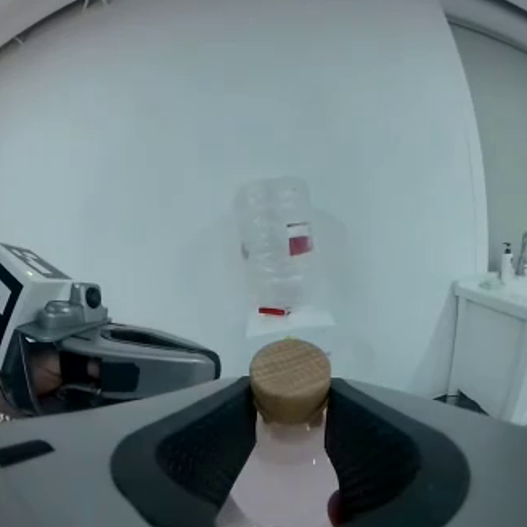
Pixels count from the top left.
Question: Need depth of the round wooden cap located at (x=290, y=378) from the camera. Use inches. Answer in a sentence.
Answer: In this image, the depth of the round wooden cap located at (x=290, y=378) is roughly 3.7 in.

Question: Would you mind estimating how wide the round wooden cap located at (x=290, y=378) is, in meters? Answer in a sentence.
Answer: The real width of the round wooden cap located at (x=290, y=378) is roughly 0.033 m.

